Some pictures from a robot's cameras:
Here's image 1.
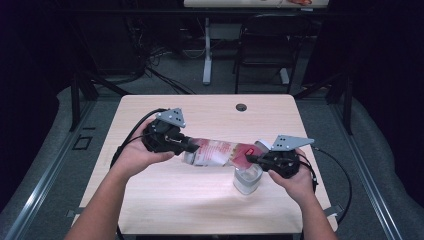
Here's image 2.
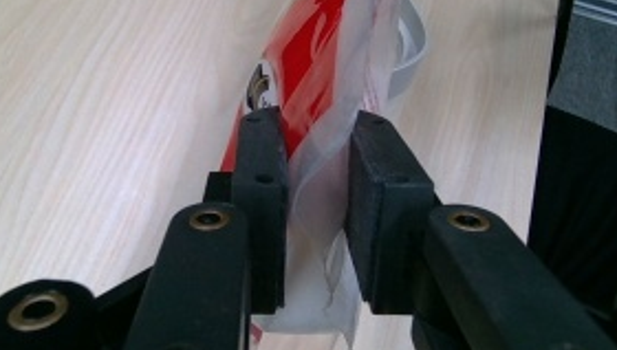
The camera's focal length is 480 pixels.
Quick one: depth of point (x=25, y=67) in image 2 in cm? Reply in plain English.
Depth: 37.1 centimetres.
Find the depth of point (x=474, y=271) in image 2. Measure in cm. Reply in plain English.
The camera is 6.8 centimetres from point (x=474, y=271) in image 2.
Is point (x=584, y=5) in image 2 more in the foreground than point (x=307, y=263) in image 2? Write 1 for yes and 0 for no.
0
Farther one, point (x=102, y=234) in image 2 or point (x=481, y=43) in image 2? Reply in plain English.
Looks like point (x=481, y=43) in image 2.
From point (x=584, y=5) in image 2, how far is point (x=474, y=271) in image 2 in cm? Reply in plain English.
About 143.9 centimetres, straight-line.
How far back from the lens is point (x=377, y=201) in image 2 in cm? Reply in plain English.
Looks like 8.6 centimetres.
